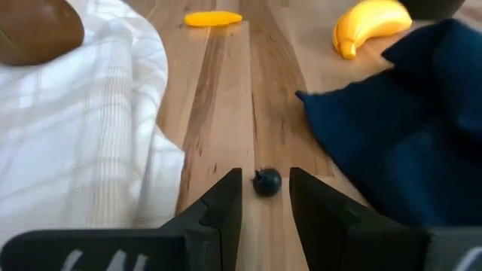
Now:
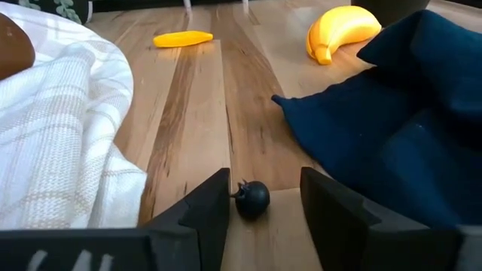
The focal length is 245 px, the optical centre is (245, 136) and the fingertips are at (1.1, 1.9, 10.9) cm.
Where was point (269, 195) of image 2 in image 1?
[281, 181]
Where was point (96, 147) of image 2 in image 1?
[144, 125]
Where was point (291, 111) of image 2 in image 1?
[311, 107]
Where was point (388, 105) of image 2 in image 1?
[401, 110]
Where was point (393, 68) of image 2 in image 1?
[413, 73]
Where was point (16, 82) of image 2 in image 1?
[72, 59]
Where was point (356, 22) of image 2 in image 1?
[386, 17]
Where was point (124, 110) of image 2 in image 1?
[162, 91]
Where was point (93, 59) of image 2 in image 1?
[132, 38]
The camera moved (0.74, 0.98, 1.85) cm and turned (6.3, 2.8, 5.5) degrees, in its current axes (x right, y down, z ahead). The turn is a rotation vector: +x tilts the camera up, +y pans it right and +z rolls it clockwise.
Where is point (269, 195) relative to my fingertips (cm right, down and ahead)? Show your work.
Match in image 1: (281, 181)
Lens distortion: small, but the parallax is too slight for a reliable depth
Depth ≈ 10.6 cm
Right of the camera = (x - centre x) × depth / focal length = (269 - 245) × 10.6 / 245 = 1.0 cm
Down from the camera = (y - centre y) × depth / focal length = (195 - 136) × 10.6 / 245 = 2.6 cm
Offset = (right, down, depth) - fingertips = (1.0, 2.6, 10.6) - (1.1, 1.9, 10.9) = (-0.1, 0.7, -0.3) cm
Between the fingers? yes
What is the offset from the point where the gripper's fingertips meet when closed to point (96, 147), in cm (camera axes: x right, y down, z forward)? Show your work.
Match in image 1: (144, 125)
Lens distortion: small
With the camera's turn undone = (144, 125) rotated by (-6.3, -2.8, -5.5) degrees = (130, 163)
Disparity in x = 130 - 96 = 34 px
Pixels from centre = 130 - 245 = -115 px
Depth = (focal length × move right - pixels from centre × move ahead) / disparity = (245 × 0.74 - (-115) × 1.85) / 34 = (181.3 - (-212.75)) / 34 = 394.05 / 34 = 11.6 cm
Right of the camera = (x - centre x) × depth / focal length = (96 - 245) × 11.6 / 245 = -7.1 cm
Down from the camera = (y - centre y) × depth / focal length = (147 - 136) × 11.6 / 245 = 0.5 cm
Offset = (right, down, depth) - fingertips = (-7.1, 0.5, 11.6) - (1.1, 1.9, 10.9) = (-8.2, -1.4, 0.7) cm
Between the fingers? no
